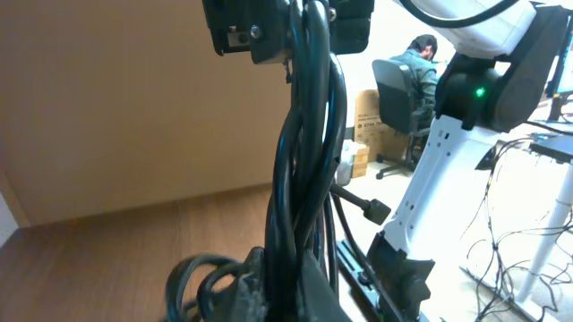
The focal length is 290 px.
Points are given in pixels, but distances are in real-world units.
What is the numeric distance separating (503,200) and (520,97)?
2107 mm

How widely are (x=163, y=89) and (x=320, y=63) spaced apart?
75.4 cm

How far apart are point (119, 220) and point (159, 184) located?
140mm

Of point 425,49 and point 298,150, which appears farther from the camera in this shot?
point 425,49

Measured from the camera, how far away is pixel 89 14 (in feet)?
2.133

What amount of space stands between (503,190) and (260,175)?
6.662 feet

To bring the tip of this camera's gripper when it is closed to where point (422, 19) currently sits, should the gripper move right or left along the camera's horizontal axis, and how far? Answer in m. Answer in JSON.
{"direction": "right", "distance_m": 0.136}

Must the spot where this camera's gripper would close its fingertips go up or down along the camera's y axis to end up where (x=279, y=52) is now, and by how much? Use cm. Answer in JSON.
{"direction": "up", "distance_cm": 8.7}

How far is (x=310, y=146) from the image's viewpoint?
0.093 metres

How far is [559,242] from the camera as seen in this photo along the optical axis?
4.502ft

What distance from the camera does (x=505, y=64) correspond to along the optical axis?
1.052 ft

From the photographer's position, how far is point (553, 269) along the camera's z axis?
139.6 centimetres

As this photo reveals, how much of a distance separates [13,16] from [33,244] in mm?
525

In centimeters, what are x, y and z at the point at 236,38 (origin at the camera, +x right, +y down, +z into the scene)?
(-3.2, -7.8, 18.5)

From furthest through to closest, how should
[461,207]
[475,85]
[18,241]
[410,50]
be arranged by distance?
[410,50] > [18,241] > [461,207] > [475,85]

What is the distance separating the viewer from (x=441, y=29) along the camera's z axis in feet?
0.975

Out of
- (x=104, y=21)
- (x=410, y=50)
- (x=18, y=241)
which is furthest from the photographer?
(x=410, y=50)

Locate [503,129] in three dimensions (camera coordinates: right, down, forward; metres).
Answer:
(0.252, -0.038, 0.335)

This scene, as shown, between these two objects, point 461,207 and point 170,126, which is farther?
point 170,126

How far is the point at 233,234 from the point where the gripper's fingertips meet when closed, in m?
0.658

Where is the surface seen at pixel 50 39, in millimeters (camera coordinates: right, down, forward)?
(-534, -275, 649)

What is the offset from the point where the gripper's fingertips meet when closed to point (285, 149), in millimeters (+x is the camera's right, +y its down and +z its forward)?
(0, -38, 1)

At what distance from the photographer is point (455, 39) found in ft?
1.028

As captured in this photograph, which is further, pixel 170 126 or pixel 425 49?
pixel 425 49

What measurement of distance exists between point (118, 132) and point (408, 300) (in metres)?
0.761

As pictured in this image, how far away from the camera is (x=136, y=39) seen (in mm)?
693

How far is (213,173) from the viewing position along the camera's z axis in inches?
34.77
